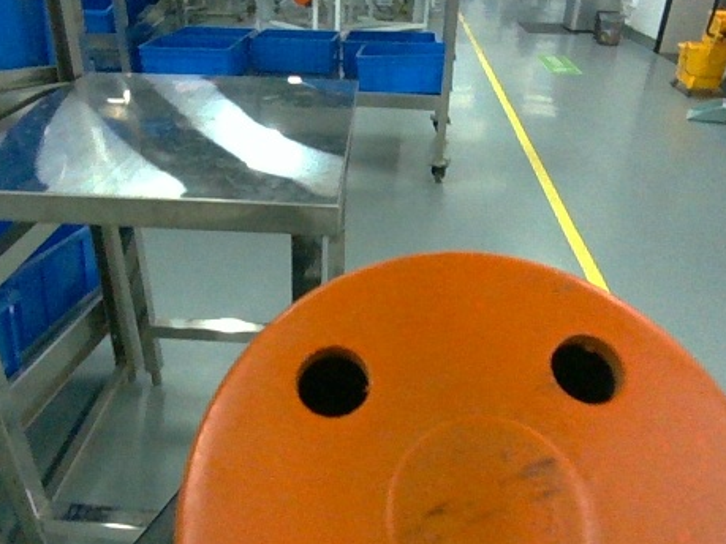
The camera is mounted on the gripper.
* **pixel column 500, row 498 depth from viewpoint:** 7.0 centimetres.
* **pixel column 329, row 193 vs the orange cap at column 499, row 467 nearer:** The orange cap at column 499, row 467.
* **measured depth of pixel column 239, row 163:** 82.2 centimetres.
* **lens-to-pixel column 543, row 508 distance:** 6.9 centimetres.
